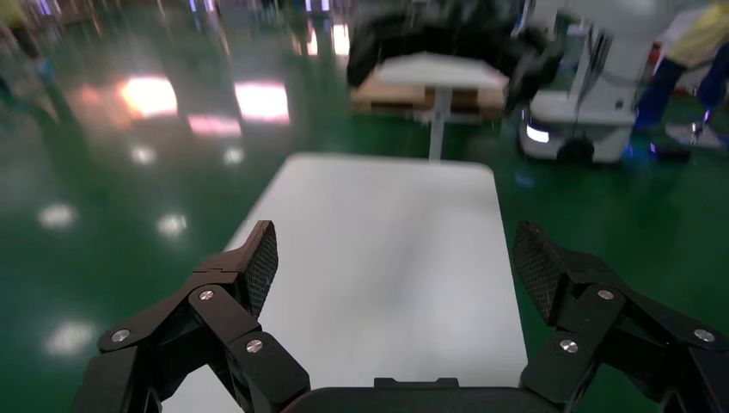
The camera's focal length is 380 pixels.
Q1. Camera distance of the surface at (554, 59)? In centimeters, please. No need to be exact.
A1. 24

